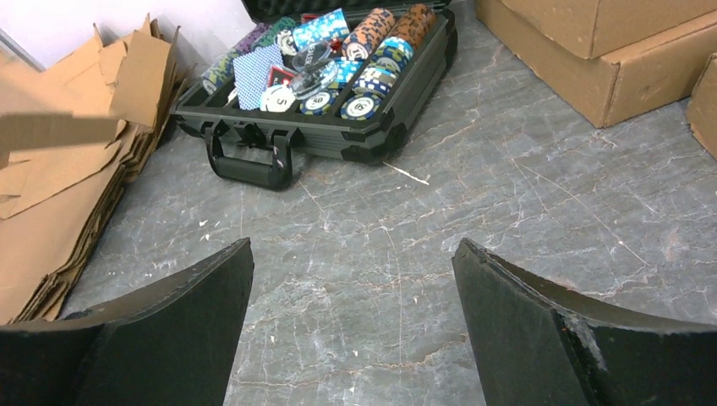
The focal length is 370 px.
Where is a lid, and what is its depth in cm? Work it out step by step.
Location: (314, 78)
Opposite edges: (292, 91), (337, 65)
Apparent size = sqrt((337 - 292)^2 + (91 - 65)^2) = 52 px
Physical size: about 5.5 cm
Depth = focal length * physical size / apparent size = 370 * 5.5 / 52 = 39.1 cm
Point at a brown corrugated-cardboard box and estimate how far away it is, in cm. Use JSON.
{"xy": [700, 127], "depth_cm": 26.5}
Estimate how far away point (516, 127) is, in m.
0.336
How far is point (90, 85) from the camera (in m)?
0.654
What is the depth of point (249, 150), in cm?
46.6
